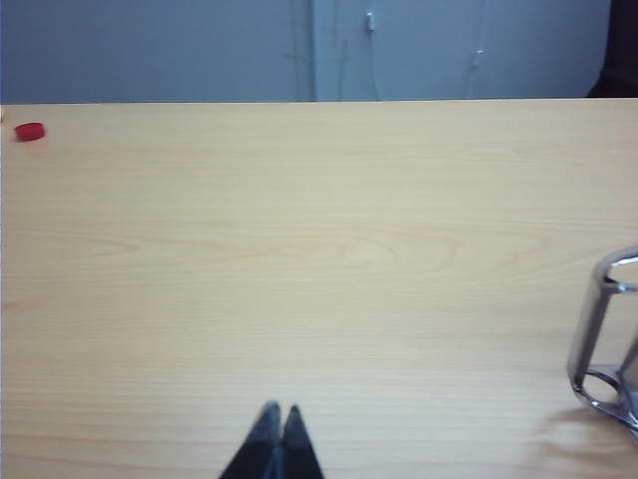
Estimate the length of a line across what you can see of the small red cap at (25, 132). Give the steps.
Real size ≈ 3.7 cm
Endpoints: (15, 135), (45, 129)
Size in the image = √((45 - 15)² + (135 - 129)²) = 31 px
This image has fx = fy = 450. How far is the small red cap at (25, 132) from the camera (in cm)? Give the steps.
Distance = focal length × real size / size in the image = 450 × 3.7 / 31 = 53.7 cm
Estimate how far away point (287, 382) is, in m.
0.264
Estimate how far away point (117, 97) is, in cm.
182.0
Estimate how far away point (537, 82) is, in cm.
181.0
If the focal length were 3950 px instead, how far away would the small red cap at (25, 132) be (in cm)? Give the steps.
Distance = focal length × real size / size in the image = 3950 × 3.7 / 31 = 471.5 cm
